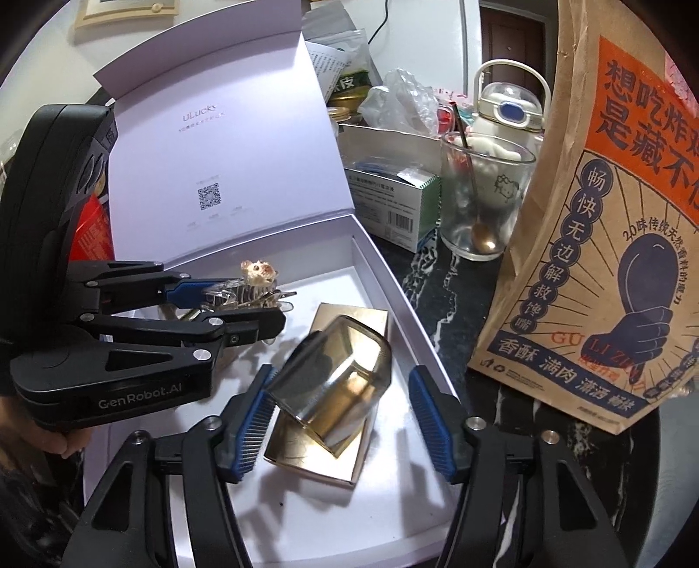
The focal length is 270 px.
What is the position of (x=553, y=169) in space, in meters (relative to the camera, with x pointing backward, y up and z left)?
(-0.090, 0.062, -0.101)

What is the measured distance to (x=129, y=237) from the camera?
182 millimetres

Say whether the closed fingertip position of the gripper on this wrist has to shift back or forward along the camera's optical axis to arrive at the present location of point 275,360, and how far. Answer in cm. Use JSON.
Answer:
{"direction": "forward", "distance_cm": 6.0}

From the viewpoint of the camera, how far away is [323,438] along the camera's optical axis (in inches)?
3.57

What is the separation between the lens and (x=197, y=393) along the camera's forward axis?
0.275 feet

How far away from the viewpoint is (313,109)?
18.9cm

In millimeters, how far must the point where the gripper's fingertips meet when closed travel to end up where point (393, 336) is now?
52

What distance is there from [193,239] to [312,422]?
178 mm

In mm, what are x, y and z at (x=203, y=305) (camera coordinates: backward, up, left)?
(-151, -4, 87)

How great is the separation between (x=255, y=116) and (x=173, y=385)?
21.5cm

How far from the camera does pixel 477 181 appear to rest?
188 millimetres

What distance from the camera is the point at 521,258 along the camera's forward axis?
14.5cm

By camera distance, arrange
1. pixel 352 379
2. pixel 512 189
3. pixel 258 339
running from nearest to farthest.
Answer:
pixel 352 379 < pixel 258 339 < pixel 512 189

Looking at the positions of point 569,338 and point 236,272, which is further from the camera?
point 236,272

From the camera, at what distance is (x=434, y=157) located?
0.678 ft

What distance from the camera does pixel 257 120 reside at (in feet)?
0.60

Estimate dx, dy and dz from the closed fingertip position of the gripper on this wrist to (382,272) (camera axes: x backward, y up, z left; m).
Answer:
(-0.042, 0.053, -0.023)

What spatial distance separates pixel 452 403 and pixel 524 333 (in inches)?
2.81

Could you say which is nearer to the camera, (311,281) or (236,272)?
(236,272)

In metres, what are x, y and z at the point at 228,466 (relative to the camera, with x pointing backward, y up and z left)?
(-0.059, -0.046, 0.032)

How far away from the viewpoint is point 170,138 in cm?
17.4

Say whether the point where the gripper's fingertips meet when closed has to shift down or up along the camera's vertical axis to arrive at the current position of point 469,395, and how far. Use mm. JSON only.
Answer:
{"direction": "down", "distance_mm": 29}

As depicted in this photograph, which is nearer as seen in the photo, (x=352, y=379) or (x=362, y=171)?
(x=352, y=379)

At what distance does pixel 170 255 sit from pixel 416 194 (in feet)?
0.70

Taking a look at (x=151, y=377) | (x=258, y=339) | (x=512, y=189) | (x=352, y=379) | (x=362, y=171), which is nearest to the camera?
(x=151, y=377)

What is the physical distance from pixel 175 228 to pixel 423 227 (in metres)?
0.22

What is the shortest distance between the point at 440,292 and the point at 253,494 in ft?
0.68
